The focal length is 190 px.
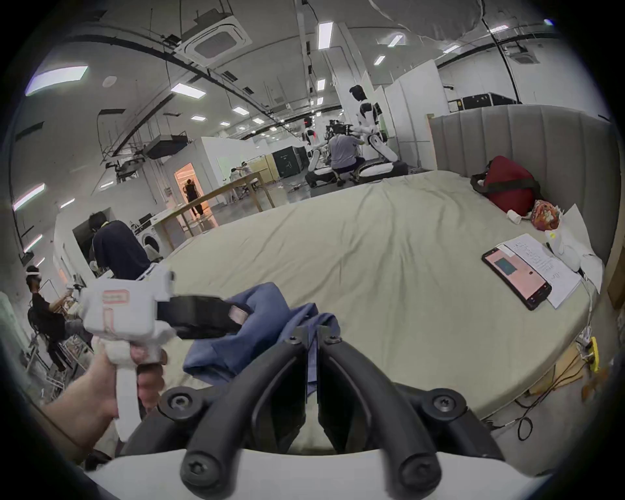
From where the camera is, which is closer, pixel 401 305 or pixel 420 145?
pixel 401 305

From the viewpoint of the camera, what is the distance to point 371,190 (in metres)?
0.892

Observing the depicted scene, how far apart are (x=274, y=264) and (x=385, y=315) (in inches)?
13.30

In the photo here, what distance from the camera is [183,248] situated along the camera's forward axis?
1113mm

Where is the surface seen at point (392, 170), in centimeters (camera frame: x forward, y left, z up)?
(215.9, -105.7, 105.6)

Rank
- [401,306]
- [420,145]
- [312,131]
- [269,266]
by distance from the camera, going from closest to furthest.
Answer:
1. [401,306]
2. [269,266]
3. [420,145]
4. [312,131]

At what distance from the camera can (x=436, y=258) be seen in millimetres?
330

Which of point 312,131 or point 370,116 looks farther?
point 312,131

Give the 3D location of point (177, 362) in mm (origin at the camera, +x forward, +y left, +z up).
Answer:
(281, 293, -243)

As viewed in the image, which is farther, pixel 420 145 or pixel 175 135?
pixel 175 135

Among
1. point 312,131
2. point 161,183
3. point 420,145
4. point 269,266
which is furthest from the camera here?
point 161,183

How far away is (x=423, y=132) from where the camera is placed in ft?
7.303

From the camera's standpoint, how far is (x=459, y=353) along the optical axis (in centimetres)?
16.7

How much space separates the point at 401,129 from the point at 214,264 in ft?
12.747

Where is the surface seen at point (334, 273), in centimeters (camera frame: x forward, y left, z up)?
(39.6, -4.8, -4.9)

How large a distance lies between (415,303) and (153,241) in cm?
325.3

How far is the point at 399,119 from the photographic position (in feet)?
9.024

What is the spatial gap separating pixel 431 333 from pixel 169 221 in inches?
128.32

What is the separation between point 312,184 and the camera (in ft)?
12.321

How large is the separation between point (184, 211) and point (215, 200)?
5352 millimetres

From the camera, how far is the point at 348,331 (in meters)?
0.264

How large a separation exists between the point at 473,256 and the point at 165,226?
3.229 meters

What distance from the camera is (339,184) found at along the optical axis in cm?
331.9
